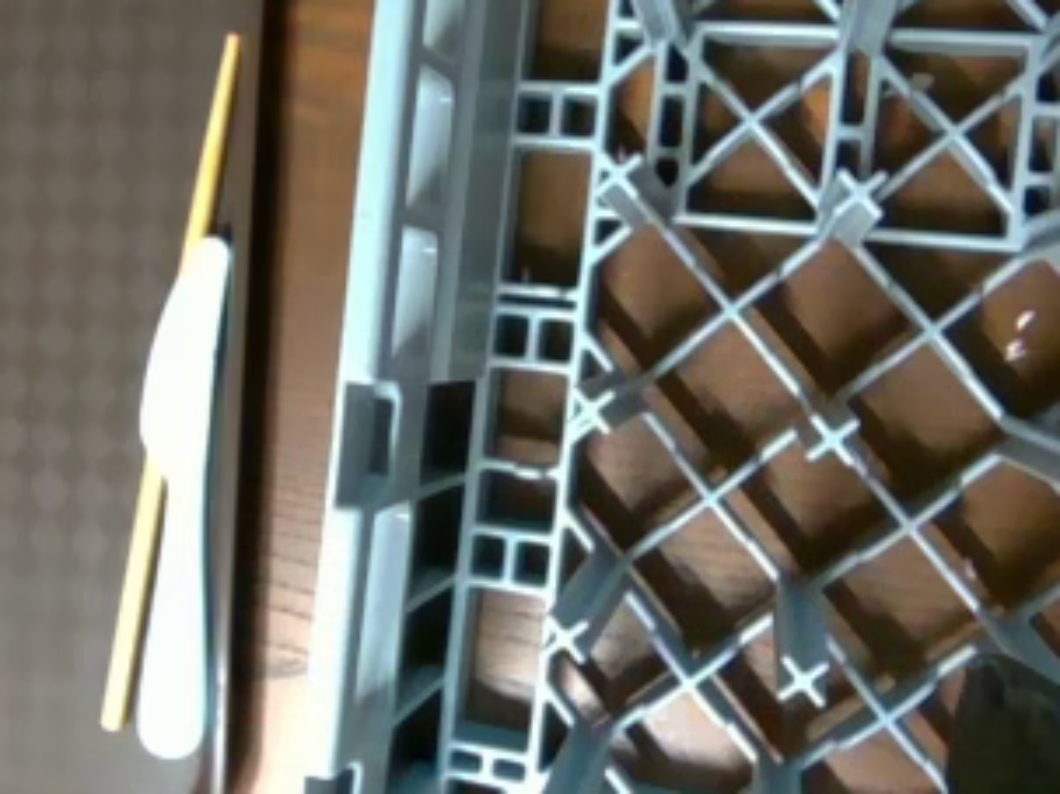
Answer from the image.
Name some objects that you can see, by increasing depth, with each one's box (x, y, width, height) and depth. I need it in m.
- white plastic spoon: [136, 238, 95, 521], 0.374 m
- wooden chopstick: [101, 31, 140, 700], 0.389 m

